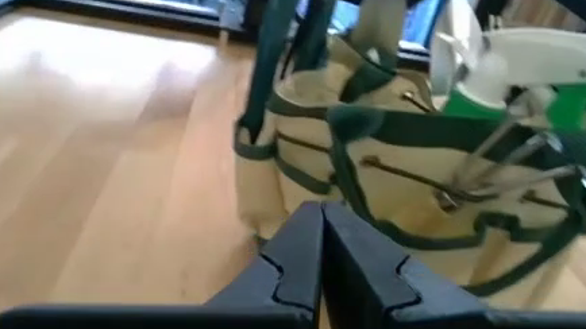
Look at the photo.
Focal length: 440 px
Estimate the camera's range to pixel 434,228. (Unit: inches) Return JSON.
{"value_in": 8.8}
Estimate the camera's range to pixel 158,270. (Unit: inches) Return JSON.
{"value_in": 11.1}
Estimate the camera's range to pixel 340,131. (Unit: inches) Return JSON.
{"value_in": 7.8}
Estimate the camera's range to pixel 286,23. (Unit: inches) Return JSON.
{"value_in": 10.2}
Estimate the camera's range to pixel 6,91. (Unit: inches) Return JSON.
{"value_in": 17.0}
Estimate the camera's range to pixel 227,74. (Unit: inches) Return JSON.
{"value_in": 22.9}
